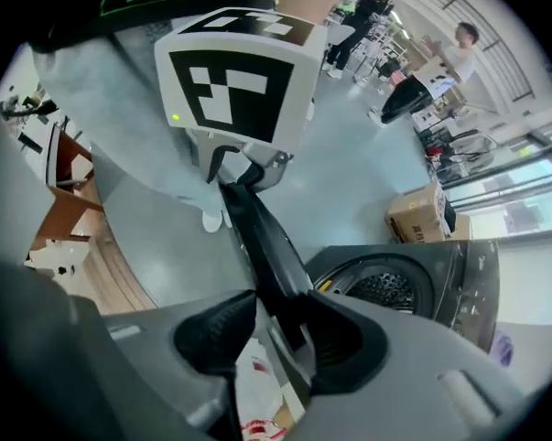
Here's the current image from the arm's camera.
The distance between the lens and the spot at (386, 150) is 1.255 m.
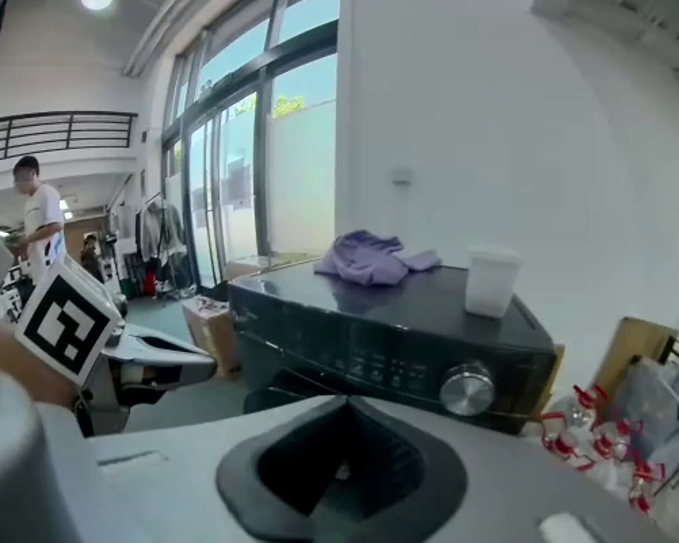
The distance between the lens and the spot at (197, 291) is 2.855 m.
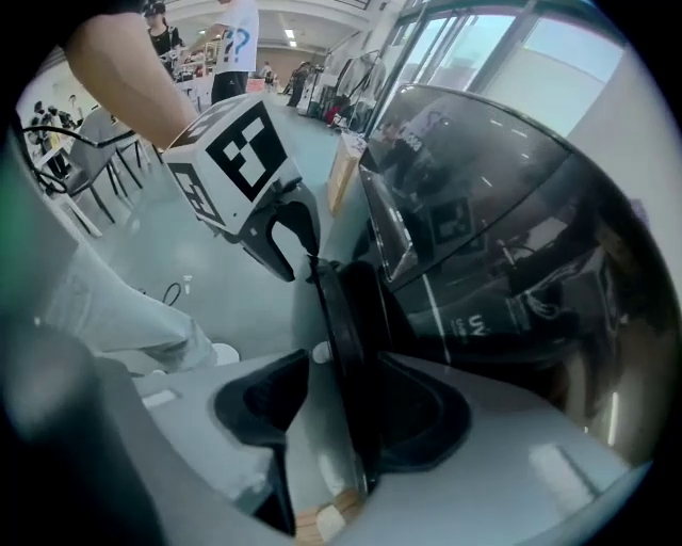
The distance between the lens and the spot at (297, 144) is 1.583 m.
